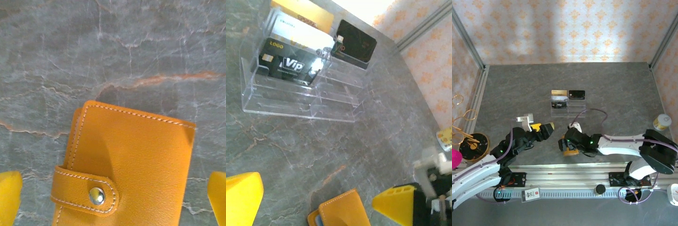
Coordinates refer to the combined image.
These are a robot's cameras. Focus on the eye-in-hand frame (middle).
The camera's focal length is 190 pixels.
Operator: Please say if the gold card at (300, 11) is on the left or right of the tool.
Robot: Looks like left.
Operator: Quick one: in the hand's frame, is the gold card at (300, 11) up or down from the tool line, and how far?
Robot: Move 3.1 in up.
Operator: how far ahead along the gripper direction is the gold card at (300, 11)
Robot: Close to 8.0 in.
